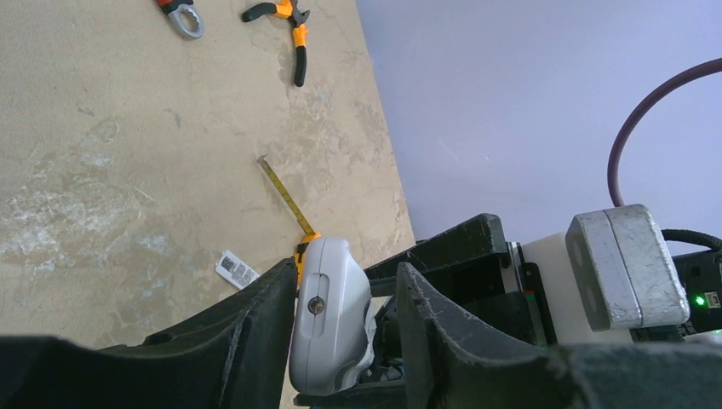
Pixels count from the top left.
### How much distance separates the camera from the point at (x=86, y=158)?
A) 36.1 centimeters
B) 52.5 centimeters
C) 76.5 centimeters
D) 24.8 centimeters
D

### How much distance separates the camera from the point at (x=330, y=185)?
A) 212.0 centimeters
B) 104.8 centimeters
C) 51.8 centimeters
C

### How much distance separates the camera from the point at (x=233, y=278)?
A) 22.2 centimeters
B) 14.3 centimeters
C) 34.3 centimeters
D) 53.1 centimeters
C

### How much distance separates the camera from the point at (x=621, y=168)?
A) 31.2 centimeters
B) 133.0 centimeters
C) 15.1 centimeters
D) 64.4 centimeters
D

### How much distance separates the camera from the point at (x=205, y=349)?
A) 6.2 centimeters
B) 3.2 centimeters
A

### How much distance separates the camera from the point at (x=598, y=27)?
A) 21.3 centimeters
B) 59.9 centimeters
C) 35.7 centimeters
B

